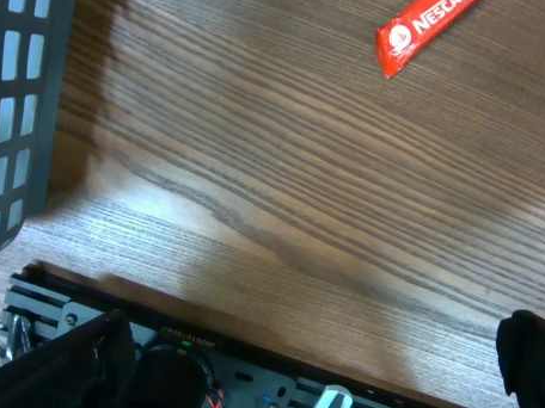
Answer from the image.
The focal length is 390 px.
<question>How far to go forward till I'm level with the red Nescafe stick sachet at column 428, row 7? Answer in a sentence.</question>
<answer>Along the gripper's pointing direction, the red Nescafe stick sachet at column 428, row 7 lies ahead of the fingertips by 8.8 inches.</answer>
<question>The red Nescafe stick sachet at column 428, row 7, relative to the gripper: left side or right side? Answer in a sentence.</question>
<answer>In the photo, the red Nescafe stick sachet at column 428, row 7 is found to the right of the gripper.</answer>
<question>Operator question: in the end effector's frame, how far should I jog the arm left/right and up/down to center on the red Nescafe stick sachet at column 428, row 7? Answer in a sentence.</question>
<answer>Aligning the claw with the red Nescafe stick sachet at column 428, row 7 in gripper coordinates takes 2.9 inches right and 2.8 inches up.</answer>
